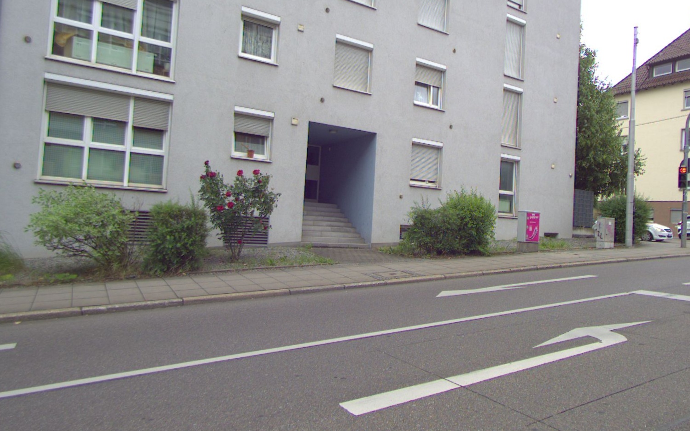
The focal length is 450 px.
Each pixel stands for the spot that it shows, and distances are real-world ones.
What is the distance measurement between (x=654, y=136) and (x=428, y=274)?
34.6m

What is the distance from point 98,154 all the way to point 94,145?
0.72 feet

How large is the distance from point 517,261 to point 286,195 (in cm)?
666

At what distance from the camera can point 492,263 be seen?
458 inches

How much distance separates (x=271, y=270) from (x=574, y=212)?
1660cm

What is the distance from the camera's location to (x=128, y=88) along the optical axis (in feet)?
36.6

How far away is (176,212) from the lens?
9.44 metres

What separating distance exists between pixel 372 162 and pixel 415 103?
2.74m

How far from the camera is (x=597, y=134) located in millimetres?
20931

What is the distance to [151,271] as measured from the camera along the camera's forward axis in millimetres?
9151

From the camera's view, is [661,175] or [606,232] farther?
[661,175]

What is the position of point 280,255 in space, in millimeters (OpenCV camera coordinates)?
(-1600, 954, 11377)

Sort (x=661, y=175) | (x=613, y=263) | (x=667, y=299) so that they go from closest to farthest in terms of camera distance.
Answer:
1. (x=667, y=299)
2. (x=613, y=263)
3. (x=661, y=175)

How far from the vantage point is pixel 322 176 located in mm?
18035

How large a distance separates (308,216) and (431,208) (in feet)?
14.2

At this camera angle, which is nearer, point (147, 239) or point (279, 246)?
point (147, 239)

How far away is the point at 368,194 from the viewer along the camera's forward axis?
15056mm

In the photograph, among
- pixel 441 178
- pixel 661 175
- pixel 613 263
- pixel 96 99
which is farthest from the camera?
pixel 661 175

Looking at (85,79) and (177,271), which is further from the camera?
(85,79)

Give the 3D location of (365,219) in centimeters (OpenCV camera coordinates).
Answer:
(67, 14, 1512)

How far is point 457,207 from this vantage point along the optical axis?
1320cm

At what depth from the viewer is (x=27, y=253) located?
33.8ft

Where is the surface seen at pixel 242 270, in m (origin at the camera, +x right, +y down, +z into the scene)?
(-2.19, 1.11, 9.72)
